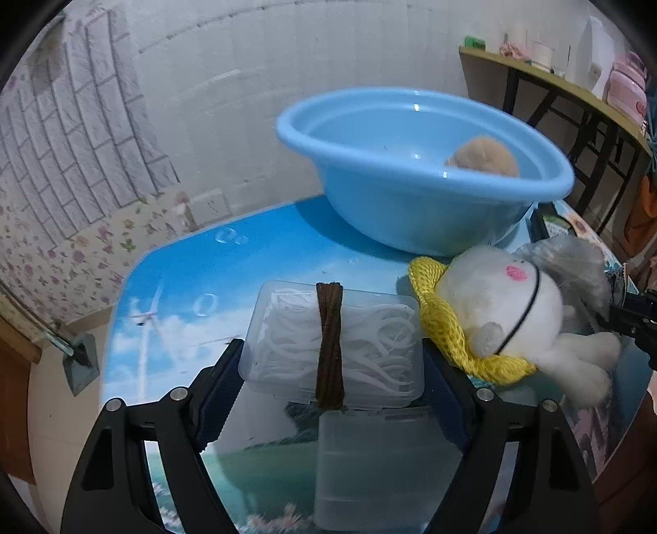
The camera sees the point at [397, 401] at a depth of 8.9 centimeters.
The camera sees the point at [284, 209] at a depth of 24.8 centimeters.
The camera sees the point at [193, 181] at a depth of 58.7 centimeters.
